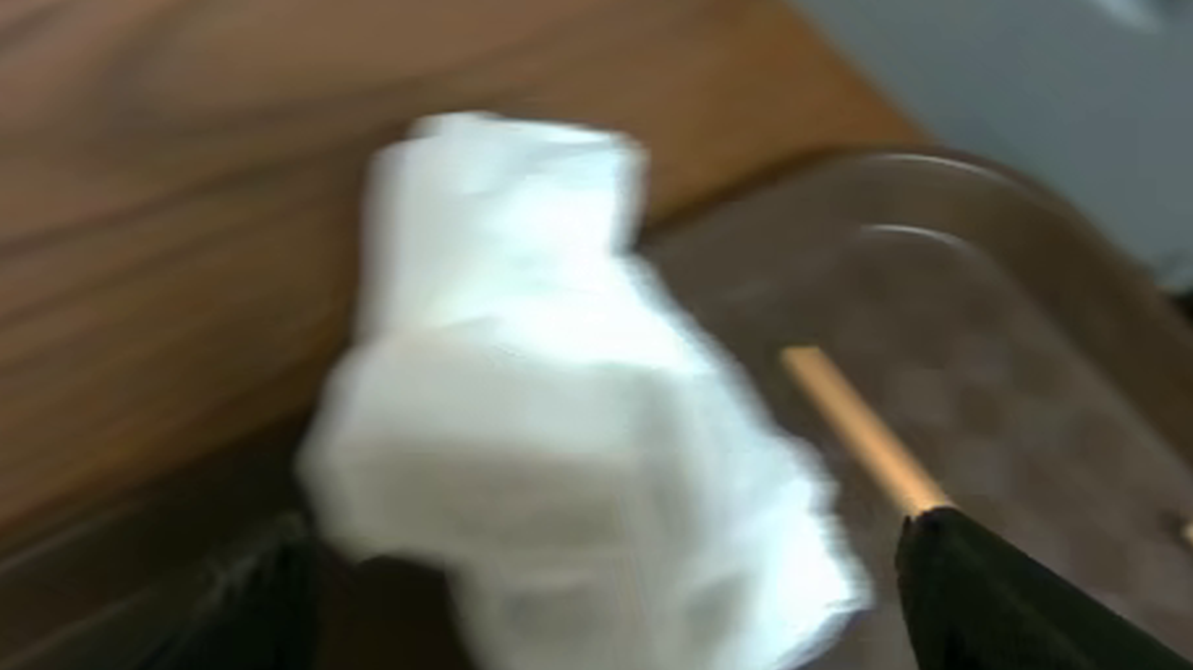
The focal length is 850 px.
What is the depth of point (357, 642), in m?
0.147
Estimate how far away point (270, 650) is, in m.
0.084
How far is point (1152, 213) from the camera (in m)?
0.180
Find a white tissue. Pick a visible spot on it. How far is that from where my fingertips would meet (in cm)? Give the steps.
Where the fingertips would meet: pixel (607, 556), depth ≈ 9.5 cm
White tissue: pixel (542, 451), depth ≈ 15.0 cm
Ahead = object depth − fingertip depth = 15.0 − 9.5 = 5.5 cm
Right of the fingertips ≈ -1.2 cm
Down from the fingertips ≈ 0.1 cm
Total distance = √(ahead² + right² + down²) = √(5.5² + (-1.2)² + 0.1²) = 5.6 cm
